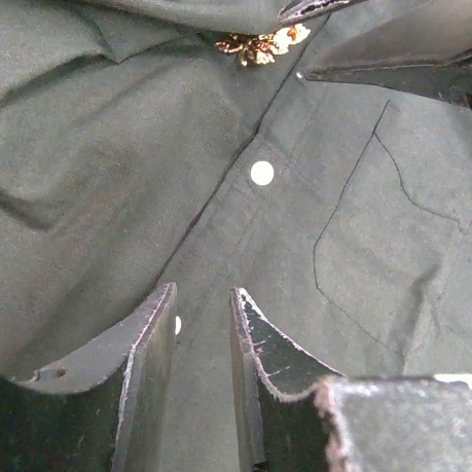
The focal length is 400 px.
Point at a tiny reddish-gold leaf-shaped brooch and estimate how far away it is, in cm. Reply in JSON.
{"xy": [257, 49], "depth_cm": 20.1}
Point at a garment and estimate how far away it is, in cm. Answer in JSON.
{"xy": [77, 138], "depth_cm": 16.1}
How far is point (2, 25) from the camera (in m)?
0.154
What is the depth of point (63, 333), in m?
0.158
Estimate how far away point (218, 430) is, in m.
0.184
